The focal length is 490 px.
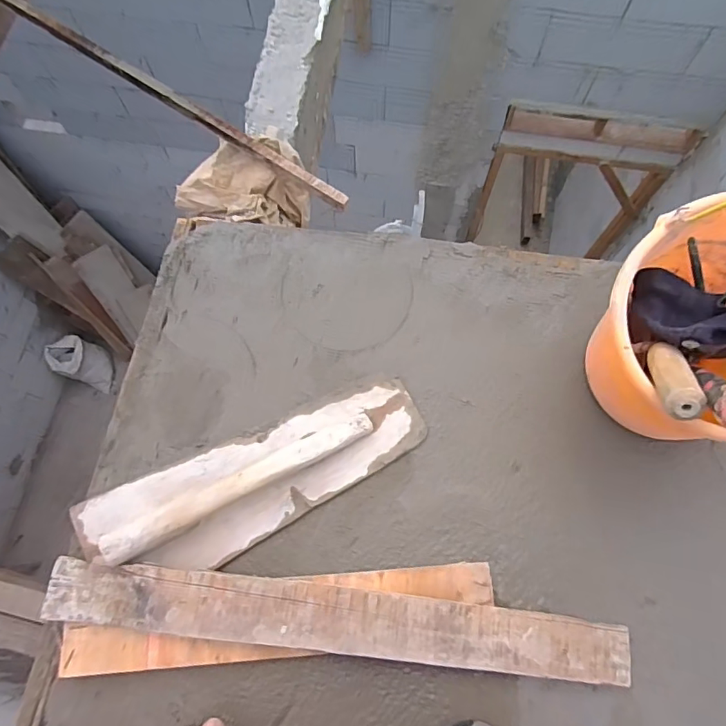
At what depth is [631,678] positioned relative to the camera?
0.572m

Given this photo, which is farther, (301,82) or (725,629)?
(301,82)

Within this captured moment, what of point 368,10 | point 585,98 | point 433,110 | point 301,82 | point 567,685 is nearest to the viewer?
point 567,685

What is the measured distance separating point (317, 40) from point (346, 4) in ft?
1.069

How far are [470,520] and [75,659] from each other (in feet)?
1.700

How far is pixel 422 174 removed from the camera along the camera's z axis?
262.2cm

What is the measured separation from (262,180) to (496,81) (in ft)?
5.182

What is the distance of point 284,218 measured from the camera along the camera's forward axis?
962mm

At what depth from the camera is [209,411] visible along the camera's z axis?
0.712 meters

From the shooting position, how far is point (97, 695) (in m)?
0.589

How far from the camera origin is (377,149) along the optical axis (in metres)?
2.552

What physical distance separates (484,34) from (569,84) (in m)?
0.424

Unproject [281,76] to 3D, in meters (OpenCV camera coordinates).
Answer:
(-0.172, -0.600, 1.040)

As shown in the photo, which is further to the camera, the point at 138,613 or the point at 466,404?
the point at 466,404

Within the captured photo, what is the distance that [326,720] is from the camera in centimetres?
57.7

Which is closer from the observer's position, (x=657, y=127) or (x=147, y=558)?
(x=147, y=558)

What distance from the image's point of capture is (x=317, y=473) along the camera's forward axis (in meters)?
0.669

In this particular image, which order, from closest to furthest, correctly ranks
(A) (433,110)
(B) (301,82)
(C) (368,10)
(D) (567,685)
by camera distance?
(D) (567,685) → (B) (301,82) → (C) (368,10) → (A) (433,110)

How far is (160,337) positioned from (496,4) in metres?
1.800

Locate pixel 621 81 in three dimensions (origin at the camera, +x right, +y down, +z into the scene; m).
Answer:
(1.038, -1.130, 1.985)

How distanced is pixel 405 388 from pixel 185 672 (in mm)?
461

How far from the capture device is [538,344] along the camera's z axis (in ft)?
2.421

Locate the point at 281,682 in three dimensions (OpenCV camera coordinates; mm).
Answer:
(-101, 396, 591)
